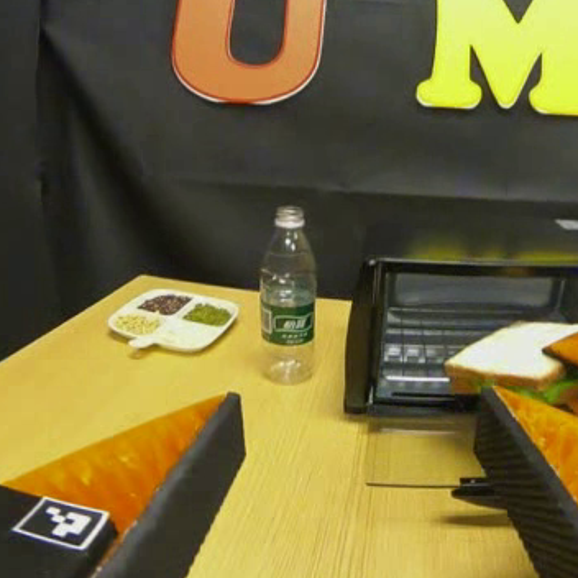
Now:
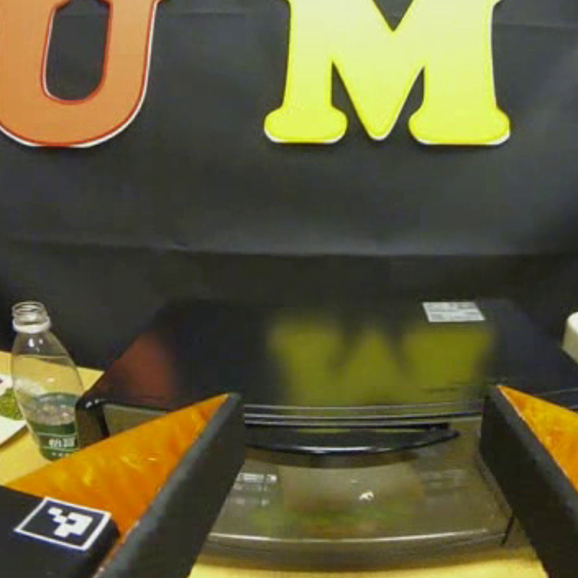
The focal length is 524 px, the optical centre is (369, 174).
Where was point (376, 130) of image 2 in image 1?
[504, 101]
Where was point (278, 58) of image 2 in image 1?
[427, 40]
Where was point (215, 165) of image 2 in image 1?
[374, 122]
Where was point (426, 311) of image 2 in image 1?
[559, 225]
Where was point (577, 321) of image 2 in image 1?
out of view
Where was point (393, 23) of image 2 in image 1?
[517, 17]
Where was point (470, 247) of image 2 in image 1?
[572, 196]
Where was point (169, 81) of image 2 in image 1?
[338, 54]
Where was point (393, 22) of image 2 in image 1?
[517, 16]
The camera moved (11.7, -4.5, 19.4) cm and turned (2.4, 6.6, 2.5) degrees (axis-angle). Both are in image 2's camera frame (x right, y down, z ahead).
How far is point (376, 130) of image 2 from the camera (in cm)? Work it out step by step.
Match in image 1: (504, 101)
Lens distortion: too large to triangulate
Depth by eye ≈ 71.6 cm
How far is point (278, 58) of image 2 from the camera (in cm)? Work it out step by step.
Match in image 1: (427, 40)
Lens distortion: too large to triangulate
Depth by eye ≈ 70.1 cm
